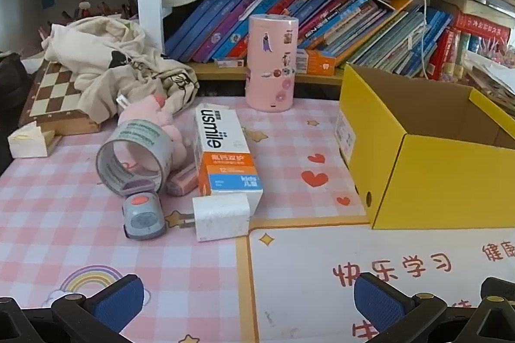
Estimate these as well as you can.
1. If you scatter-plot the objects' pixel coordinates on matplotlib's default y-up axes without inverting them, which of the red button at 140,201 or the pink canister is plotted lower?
the pink canister
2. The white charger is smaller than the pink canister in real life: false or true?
true
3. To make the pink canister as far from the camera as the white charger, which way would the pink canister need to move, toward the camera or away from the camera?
toward the camera
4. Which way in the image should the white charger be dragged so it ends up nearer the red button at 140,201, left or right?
left
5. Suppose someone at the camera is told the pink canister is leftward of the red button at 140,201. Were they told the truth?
no
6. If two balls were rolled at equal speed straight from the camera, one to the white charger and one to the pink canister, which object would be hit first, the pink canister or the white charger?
the white charger
